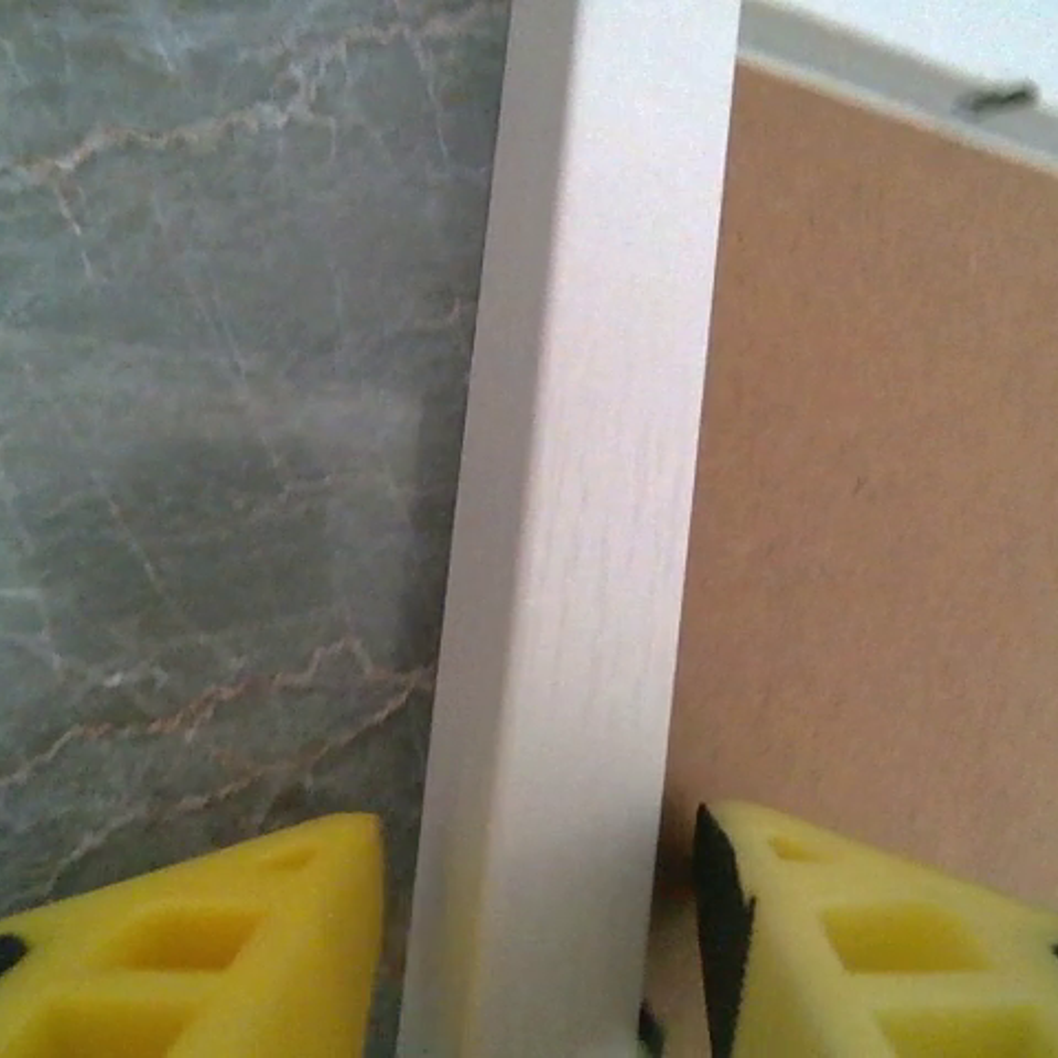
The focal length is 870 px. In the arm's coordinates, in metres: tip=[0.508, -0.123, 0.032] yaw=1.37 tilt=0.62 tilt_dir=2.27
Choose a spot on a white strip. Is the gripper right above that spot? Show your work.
White strip: at (525, 959)
Going straight down, the gripper lands at: (538, 852)
Offset right in the picture: about -0.006 m
Offset up in the picture: about -0.006 m
Picture right, in the arm's axes = (cos(yaw), sin(yaw)) = (cos(1.37), sin(1.37)) = (0.199, 0.980)
Picture up, in the arm's axes = (-sin(yaw), cos(yaw)) = (-0.980, 0.199)
Move = offset right * picture right + offset up * picture up = -0.006 * (0.199, 0.980) + (-0.006) * (-0.980, 0.199) = (0.005, -0.007) m
New position = tip + move = (0.508, -0.123) + (0.005, -0.007) = (0.513, -0.130) m
Distance to move = sqrt(0.005^2 + (-0.007)^2) = 0.009 m
Lined up (within 0.02 m)? 0.009 < 0.02, so yes
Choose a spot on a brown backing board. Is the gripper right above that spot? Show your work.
Brown backing board: at (962, 649)
Going straight down, the gripper lands at: (538, 852)
Offset right in the picture: about 0.065 m
Offset up in the picture: about 0.018 m
Picture right, in the arm's axes = (cos(yaw), sin(yaw)) = (cos(1.37), sin(1.37)) = (0.199, 0.980)
Picture up, in the arm's axes = (-sin(yaw), cos(yaw)) = (-0.980, 0.199)
Move = offset right * picture right + offset up * picture up = 0.065 * (0.199, 0.980) + 0.018 * (-0.980, 0.199) = (-0.005, 0.067) m
New position = tip + move = (0.508, -0.123) + (-0.005, 0.067) = (0.503, -0.056) m
Distance to move = sqrt((-0.005)^2 + 0.067^2) = 0.067 m
Lined up (within 0.02 m)? 0.067 >= 0.02, so no
